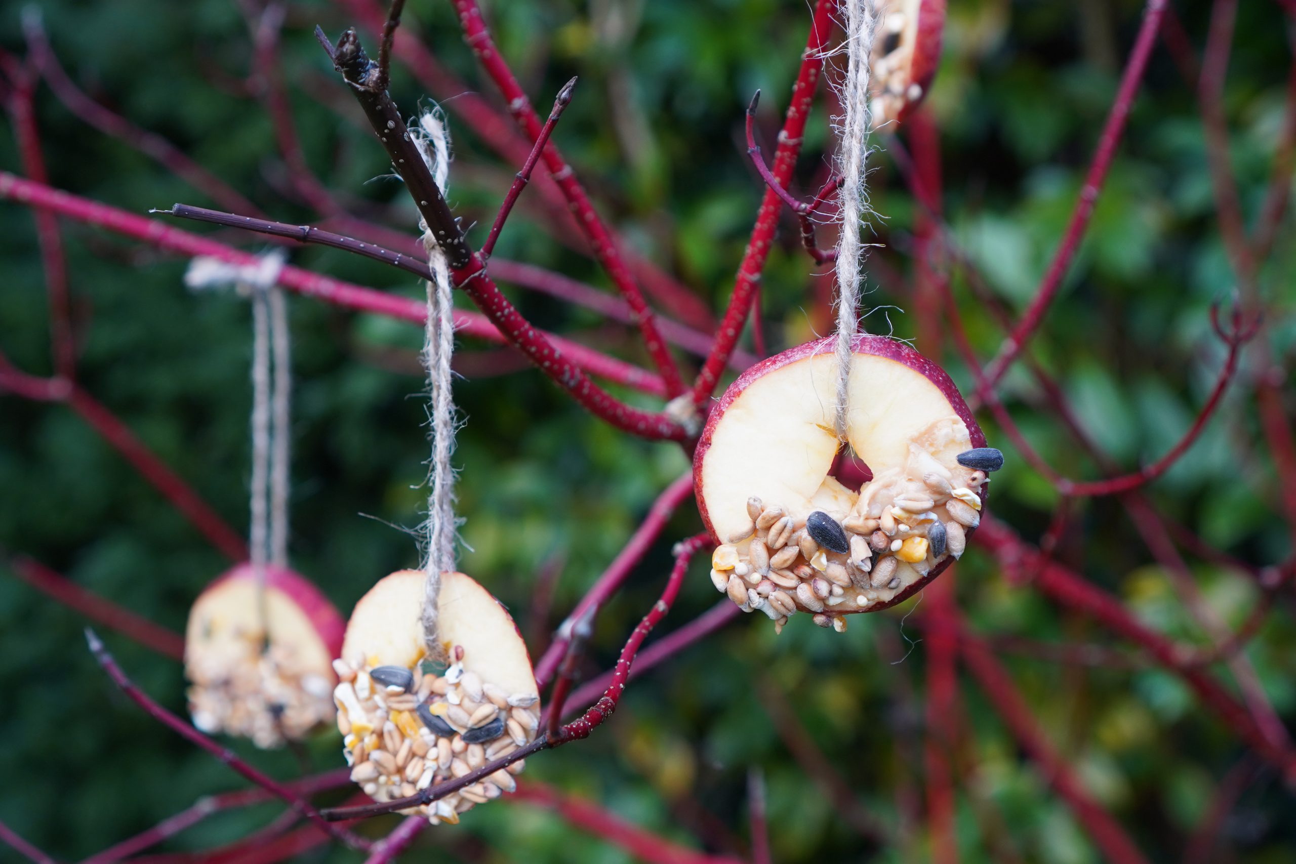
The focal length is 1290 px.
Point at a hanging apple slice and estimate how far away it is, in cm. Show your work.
Pixel: (820, 512)
Endpoints: (712, 559), (966, 406)
Size in pixels = √((966 − 712)² + (559 − 406)²) = 297 px
Actual size ≈ 7.5 cm
Distance = focal length × actual size / size in pixels = 1290 × 7.5 / 297 = 32.6 cm
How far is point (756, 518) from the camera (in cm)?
32.5
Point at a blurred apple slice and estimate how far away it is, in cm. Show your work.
Pixel: (434, 697)
Endpoints: (419, 570), (447, 821)
Size in pixels = √((447 − 419)² + (821 − 570)²) = 253 px
Actual size ≈ 6.7 cm
Distance = focal length × actual size / size in pixels = 1290 × 6.7 / 253 = 34.2 cm
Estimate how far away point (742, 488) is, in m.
0.33
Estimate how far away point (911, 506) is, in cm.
31.8
